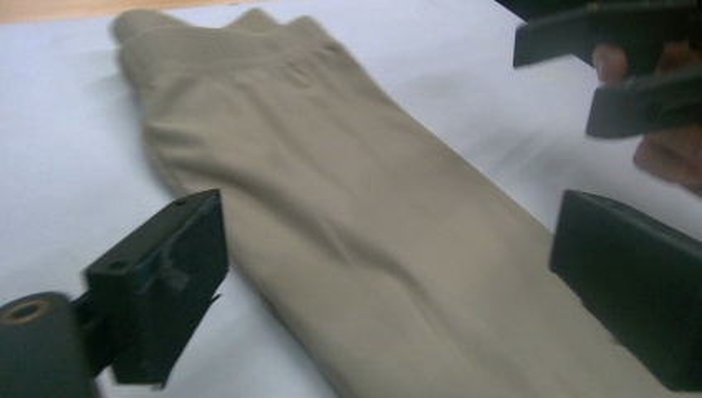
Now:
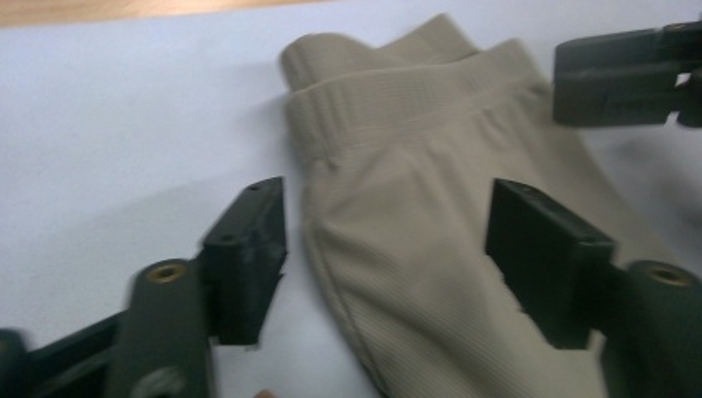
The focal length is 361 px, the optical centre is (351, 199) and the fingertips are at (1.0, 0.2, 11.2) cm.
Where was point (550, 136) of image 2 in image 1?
[346, 76]
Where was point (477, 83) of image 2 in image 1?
[279, 45]
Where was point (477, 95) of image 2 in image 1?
[280, 52]
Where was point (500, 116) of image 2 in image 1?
[302, 65]
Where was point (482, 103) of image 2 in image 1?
[285, 57]
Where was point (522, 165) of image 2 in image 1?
[327, 96]
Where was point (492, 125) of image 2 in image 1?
[295, 71]
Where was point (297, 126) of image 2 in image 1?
[126, 68]
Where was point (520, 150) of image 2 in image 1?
[321, 86]
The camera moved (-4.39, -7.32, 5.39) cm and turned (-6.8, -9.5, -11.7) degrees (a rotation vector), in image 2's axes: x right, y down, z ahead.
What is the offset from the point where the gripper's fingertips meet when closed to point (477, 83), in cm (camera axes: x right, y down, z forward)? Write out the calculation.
In image 1: (279, 45)
Lens distortion: small
Corrected for the turn = (279, 45) rotated by (6.8, 9.5, 11.7) degrees = (376, -12)
Parallax in x = 376 - 477 = -101 px
Pixels from centre = 376 - 351 = 25 px
Depth = (focal length * move right - pixels from centre * move ahead) / parallax = (361 * (-4.39) - 25 * 5.39) / (-101) = (-1584.79 - 134.75) / (-101) = -1719.54 / (-101) = 17.0 cm
Right of the camera = (x - centre x) * depth / focal length = (477 - 351) * 17.0 / 361 = 5.9 cm
Down from the camera = (y - centre y) * depth / focal length = (83 - 199) * 17.0 / 361 = -5.5 cm
From the fingertips = (right, down, depth) - fingertips = (5.9, -5.5, 17.0) - (1.0, 0.2, 11.2) = (4.9, -5.7, 5.8) cm
Would the fingertips close on that exact spot? no
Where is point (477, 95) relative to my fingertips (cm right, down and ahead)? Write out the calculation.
In image 1: (280, 52)
Lens distortion: small
Corrected for the turn = (280, 52) rotated by (6.8, 9.5, 11.7) degrees = (375, -4)
Parallax in x = 375 - 477 = -102 px
Pixels from centre = 375 - 351 = 24 px
Depth = (focal length * move right - pixels from centre * move ahead) / parallax = (361 * (-4.39) - 24 * 5.39) / (-102) = (-1584.79 - 129.36) / (-102) = -1714.15 / (-102) = 16.8 cm
Right of the camera = (x - centre x) * depth / focal length = (477 - 351) * 16.8 / 361 = 5.9 cm
Down from the camera = (y - centre y) * depth / focal length = (95 - 199) * 16.8 / 361 = -4.8 cm
From the fingertips = (right, down, depth) - fingertips = (5.9, -4.8, 16.8) - (1.0, 0.2, 11.2) = (4.9, -5.0, 5.6) cm
Would the fingertips close on that exact spot? no
